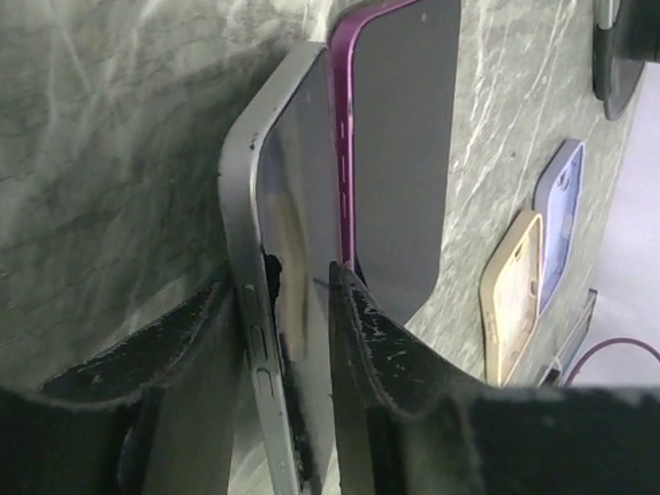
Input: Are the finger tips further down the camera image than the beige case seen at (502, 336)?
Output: Nope.
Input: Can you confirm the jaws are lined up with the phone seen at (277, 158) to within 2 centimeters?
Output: nope
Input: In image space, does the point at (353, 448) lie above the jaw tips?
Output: Nope.
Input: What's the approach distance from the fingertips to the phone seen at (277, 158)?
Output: Around 0.9 centimeters to go.
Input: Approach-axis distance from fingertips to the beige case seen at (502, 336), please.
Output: Approximately 10.7 centimeters.
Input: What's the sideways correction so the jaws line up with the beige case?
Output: 13.9 centimeters right, approximately.
